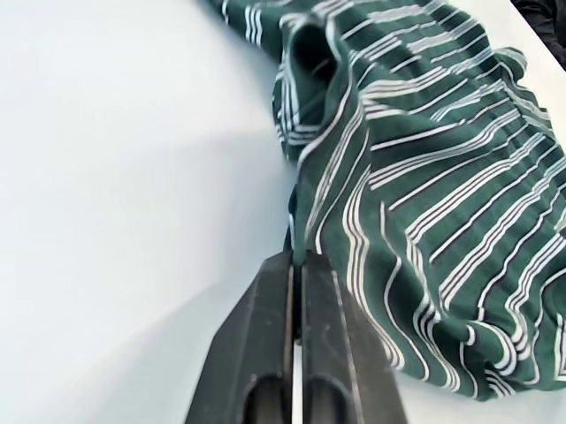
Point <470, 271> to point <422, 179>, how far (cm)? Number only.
6.7
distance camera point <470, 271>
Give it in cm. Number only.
17.3
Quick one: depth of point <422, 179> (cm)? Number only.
18.0
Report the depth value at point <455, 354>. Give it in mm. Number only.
143
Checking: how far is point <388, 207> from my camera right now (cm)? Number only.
16.0
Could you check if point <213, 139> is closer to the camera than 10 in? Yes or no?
yes
